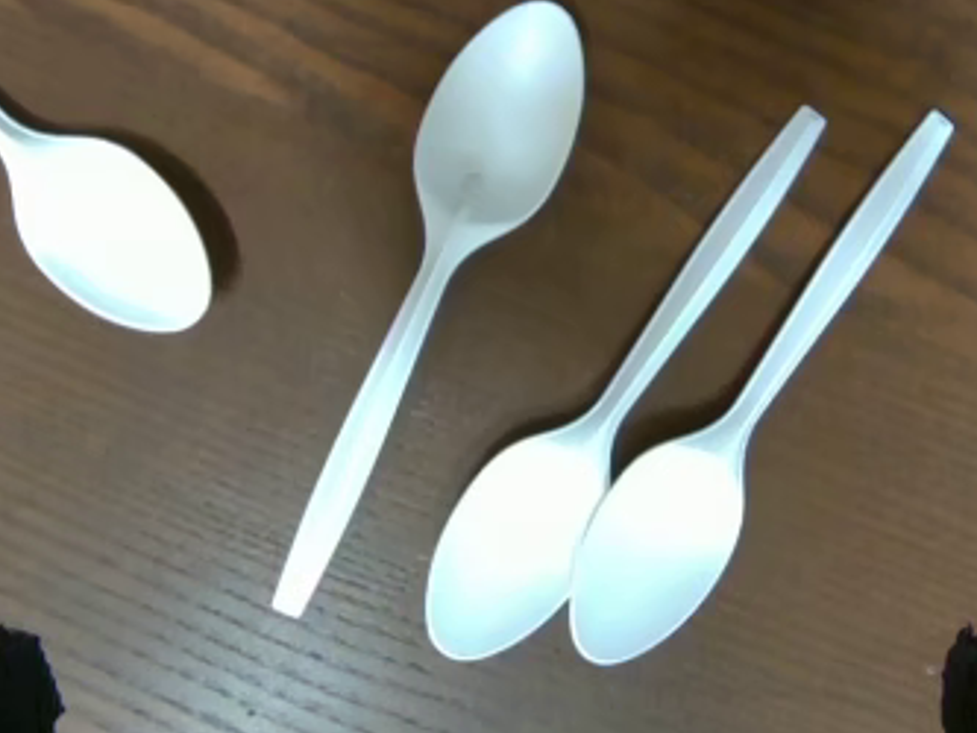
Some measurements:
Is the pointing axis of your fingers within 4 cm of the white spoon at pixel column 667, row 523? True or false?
False.
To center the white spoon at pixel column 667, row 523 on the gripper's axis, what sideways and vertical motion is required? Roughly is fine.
Move the gripper 5 cm to the right and 7 cm down.
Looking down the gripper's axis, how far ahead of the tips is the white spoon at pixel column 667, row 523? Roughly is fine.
Estimated 12 cm.
